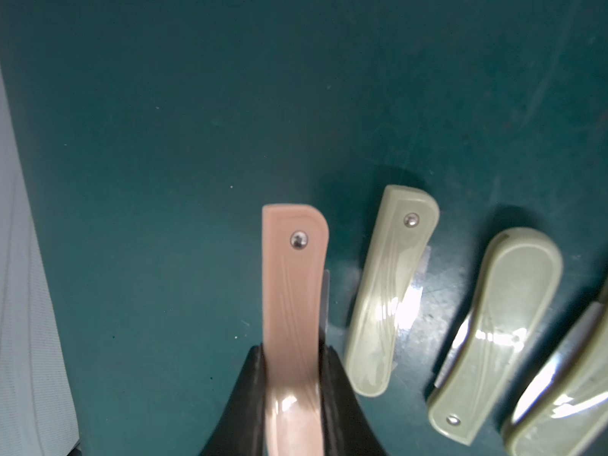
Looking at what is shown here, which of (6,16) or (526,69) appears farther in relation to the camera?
(6,16)

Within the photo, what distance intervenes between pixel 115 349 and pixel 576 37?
289 mm

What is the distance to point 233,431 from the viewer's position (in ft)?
0.197

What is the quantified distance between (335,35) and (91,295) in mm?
217

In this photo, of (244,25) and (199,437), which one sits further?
(199,437)

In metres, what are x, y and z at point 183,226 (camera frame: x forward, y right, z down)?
(0.140, -0.067, -0.001)

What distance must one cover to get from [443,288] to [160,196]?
0.147 meters

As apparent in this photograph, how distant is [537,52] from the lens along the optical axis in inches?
3.22

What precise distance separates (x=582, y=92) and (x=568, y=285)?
0.210 ft

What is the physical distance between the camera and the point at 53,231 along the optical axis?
0.172m

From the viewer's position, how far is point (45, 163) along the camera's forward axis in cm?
15.5

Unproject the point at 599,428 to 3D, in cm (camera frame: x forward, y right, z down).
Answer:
(10.4, 11.5, 7.3)

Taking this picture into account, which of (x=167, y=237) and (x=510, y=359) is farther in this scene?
(x=167, y=237)

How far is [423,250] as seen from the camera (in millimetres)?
103

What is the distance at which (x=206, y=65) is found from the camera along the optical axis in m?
0.110

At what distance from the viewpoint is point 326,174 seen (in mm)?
111

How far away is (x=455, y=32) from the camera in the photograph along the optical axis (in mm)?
85

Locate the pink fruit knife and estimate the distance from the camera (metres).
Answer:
[293, 284], 0.081 metres
